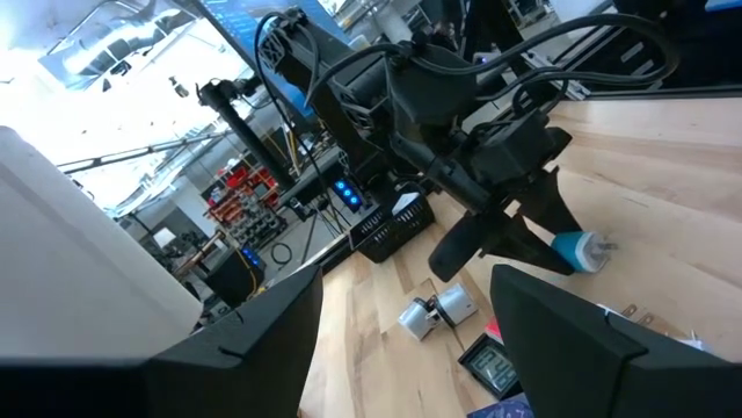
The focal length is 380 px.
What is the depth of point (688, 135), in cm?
37.2
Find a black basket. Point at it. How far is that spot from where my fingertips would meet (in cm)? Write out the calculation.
Where the fingertips would meet: at (409, 278), depth ≈ 11.0 cm
Black basket: at (387, 230), depth ≈ 61.7 cm
Ahead = object depth - fingertip depth = 61.7 - 11.0 = 50.7 cm
Right of the fingertips ≈ 1.2 cm
Down from the fingertips ≈ 1.0 cm
Distance = √(ahead² + right² + down²) = √(50.7² + 1.2² + 1.0²) = 50.7 cm
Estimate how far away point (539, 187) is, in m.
0.337
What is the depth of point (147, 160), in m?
3.809
